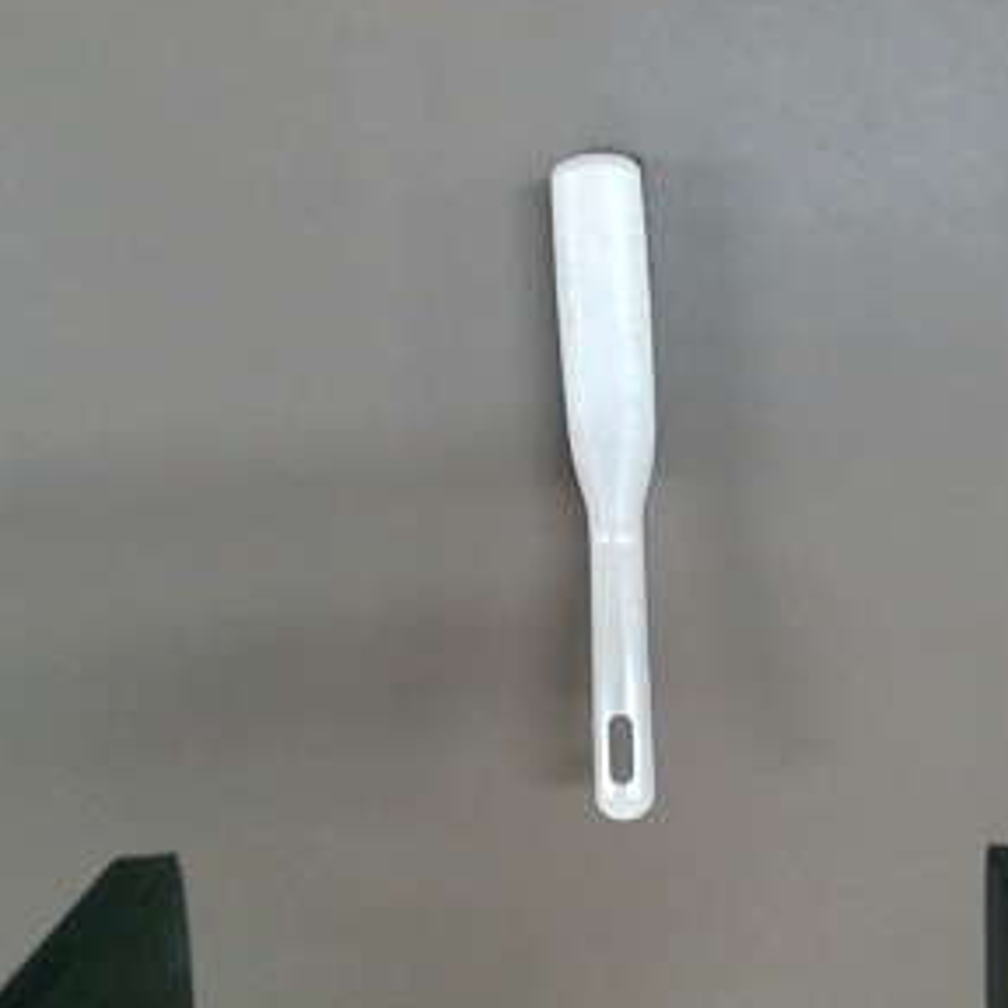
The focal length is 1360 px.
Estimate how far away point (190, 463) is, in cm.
62.6
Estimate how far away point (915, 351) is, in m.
0.619
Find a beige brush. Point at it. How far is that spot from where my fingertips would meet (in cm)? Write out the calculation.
Where the fingertips would meet: pixel (587, 873), depth ≈ 16.4 cm
Beige brush: pixel (610, 411), depth ≈ 57.1 cm
Ahead = object depth − fingertip depth = 57.1 − 16.4 = 40.7 cm
Right of the fingertips ≈ -1.7 cm
Down from the fingertips ≈ -4.7 cm
Distance = √(ahead² + right² + down²) = √(40.7² + (-1.7)² + (-4.7)²) = 41.0 cm
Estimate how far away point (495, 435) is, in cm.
62.4
